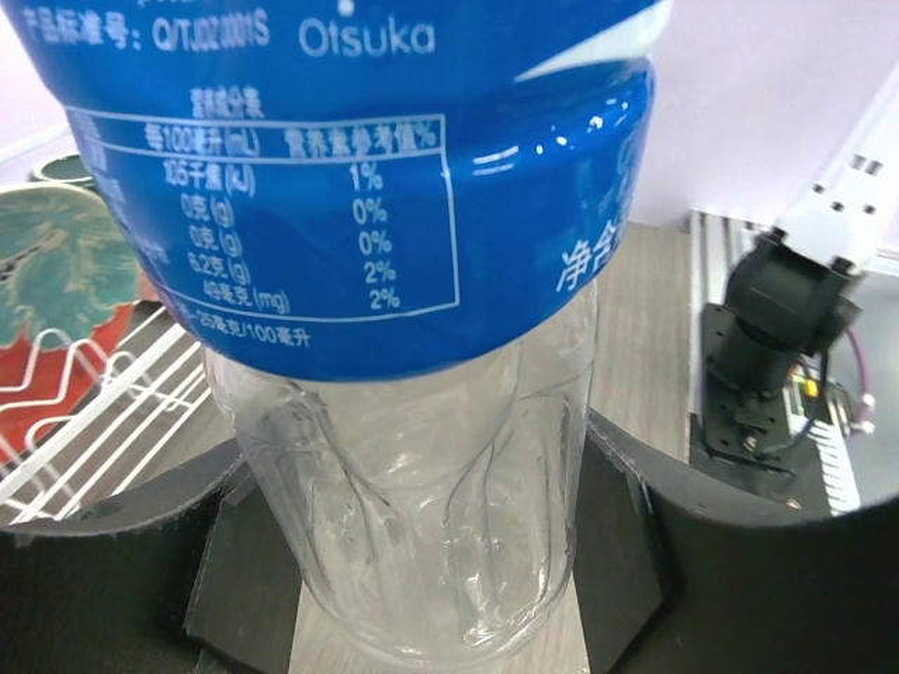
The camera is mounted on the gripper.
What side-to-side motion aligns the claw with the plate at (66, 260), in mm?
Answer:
Left by 249 mm.
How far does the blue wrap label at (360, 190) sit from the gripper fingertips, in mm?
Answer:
Roughly 105 mm.
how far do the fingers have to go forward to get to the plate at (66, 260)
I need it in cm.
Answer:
Roughly 19.2 cm.
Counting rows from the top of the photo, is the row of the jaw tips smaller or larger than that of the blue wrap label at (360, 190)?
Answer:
Larger.
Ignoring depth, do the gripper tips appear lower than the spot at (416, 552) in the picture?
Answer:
No.
